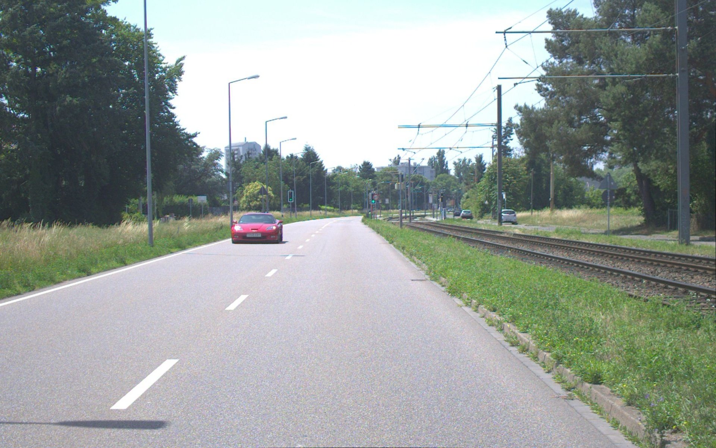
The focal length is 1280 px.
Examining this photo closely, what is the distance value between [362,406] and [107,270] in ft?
64.5

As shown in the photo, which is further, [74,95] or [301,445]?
[74,95]

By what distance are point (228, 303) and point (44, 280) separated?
6.12 metres

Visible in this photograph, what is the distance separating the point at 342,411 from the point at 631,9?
69903 mm

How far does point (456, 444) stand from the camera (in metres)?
8.29

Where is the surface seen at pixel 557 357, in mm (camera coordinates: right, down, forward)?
(1909, 1293, 12083)

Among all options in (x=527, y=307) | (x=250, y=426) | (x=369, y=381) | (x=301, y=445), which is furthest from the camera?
(x=527, y=307)

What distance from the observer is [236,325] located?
16.4 metres

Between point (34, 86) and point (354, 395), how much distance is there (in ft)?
235

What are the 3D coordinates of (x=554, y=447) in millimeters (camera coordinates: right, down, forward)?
(1285, 1462, 8267)

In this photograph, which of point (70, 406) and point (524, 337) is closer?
point (70, 406)

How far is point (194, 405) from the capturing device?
392 inches

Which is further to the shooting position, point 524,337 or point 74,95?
point 74,95

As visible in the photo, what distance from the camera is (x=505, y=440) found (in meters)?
8.52

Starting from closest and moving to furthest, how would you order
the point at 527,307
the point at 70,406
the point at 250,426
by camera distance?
the point at 250,426, the point at 70,406, the point at 527,307

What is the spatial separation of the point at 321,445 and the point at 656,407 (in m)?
2.27

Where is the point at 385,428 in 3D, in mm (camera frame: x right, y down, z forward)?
(204, 1428, 8796)

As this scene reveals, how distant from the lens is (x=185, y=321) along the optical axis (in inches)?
668

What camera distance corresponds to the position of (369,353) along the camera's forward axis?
13301 millimetres

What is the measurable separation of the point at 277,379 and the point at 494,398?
2083 millimetres

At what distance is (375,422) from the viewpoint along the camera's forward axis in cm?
909

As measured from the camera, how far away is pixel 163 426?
876cm

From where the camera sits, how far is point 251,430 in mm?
8746
